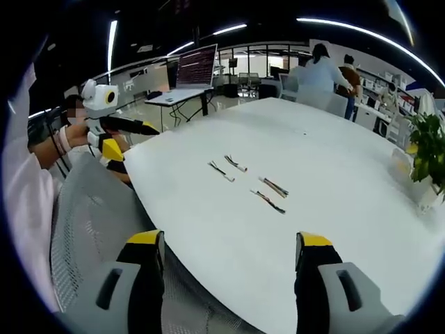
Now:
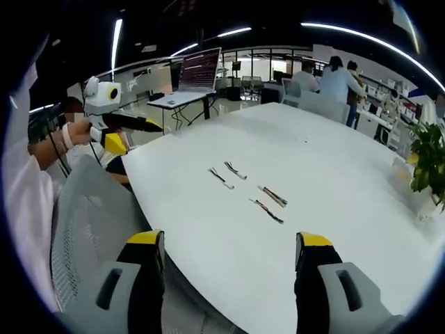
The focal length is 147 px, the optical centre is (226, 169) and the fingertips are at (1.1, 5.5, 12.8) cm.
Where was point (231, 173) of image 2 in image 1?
[231, 166]
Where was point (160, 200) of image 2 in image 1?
[159, 197]
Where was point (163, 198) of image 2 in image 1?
[162, 195]
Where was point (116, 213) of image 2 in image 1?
[117, 210]
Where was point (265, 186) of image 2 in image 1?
[266, 177]
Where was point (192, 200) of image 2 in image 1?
[192, 194]
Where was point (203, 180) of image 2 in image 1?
[203, 174]
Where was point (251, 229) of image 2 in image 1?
[253, 221]
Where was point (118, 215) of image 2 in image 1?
[119, 212]
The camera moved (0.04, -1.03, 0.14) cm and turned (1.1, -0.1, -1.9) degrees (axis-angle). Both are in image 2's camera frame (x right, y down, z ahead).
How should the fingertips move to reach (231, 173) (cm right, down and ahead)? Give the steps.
Same point in image 1: (231, 166)
Lens distortion: small
With the camera's turn undone = (231, 166) rotated by (-1.1, 0.1, 1.9) degrees = (231, 169)
Parallax in y = 169 - 173 = -4 px, too small to triangulate
Depth by eye ≈ 38.7 cm
Right of the camera ≈ 1.1 cm
Down from the camera ≈ 1.0 cm
From the fingertips = (right, down, depth) - fingertips = (1.1, 1.0, 38.7) - (1.1, 5.5, 12.8) = (0.0, -4.5, 25.9) cm
Between the fingers? no
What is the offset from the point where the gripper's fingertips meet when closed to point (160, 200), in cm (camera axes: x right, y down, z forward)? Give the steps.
Same point in image 1: (159, 197)
Lens distortion: small
With the camera's turn undone = (159, 197) rotated by (-1.1, 0.1, 1.9) degrees = (158, 198)
Parallax in x = 158 - 160 = -2 px, too small to triangulate
Depth by eye ≈ 31.5 cm
Right of the camera ≈ -15.6 cm
Down from the camera ≈ 7.1 cm
From the fingertips = (right, down, depth) - fingertips = (-15.6, 7.1, 31.5) - (1.1, 5.5, 12.8) = (-16.7, 1.6, 18.7) cm
Between the fingers? no
